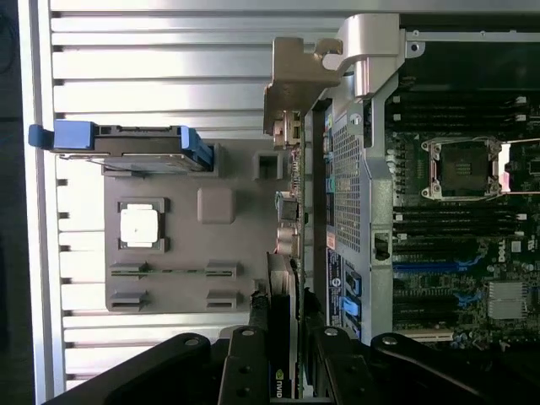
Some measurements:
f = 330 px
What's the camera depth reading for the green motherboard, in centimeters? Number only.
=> 39.1
